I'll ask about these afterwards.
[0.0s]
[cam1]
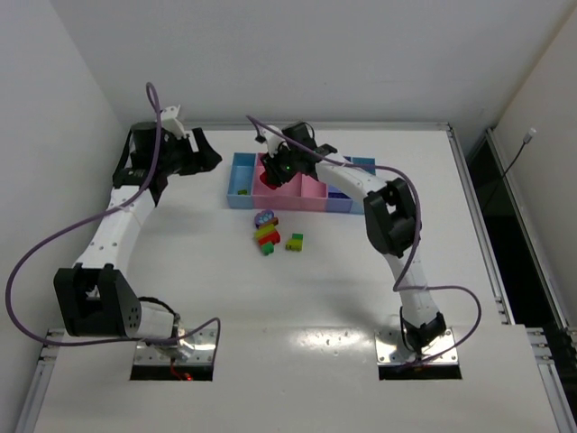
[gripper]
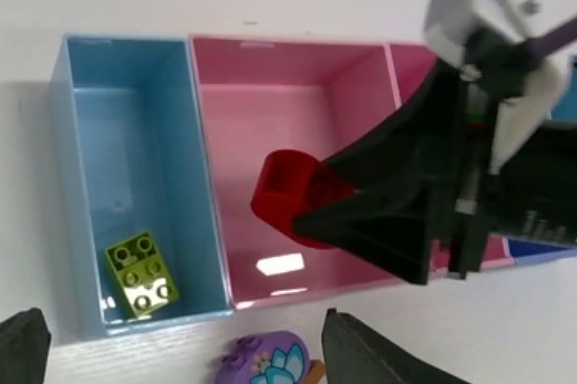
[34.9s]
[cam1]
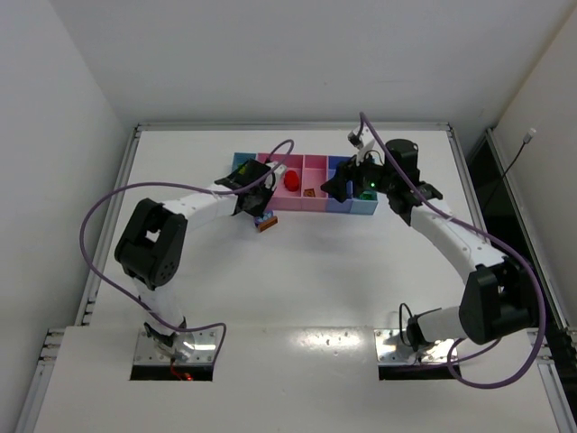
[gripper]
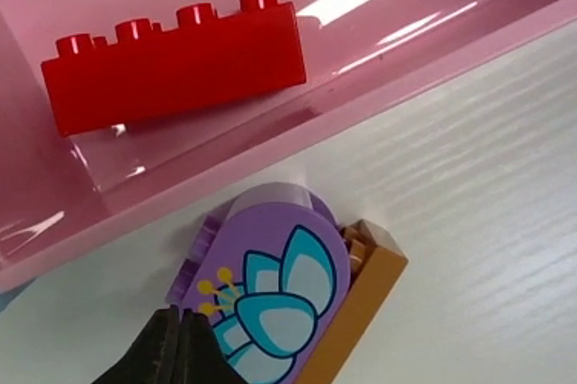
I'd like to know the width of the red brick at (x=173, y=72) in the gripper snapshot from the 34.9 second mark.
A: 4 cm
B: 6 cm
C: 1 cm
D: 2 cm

D

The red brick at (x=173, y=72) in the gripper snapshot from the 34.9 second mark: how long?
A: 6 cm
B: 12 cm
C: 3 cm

A

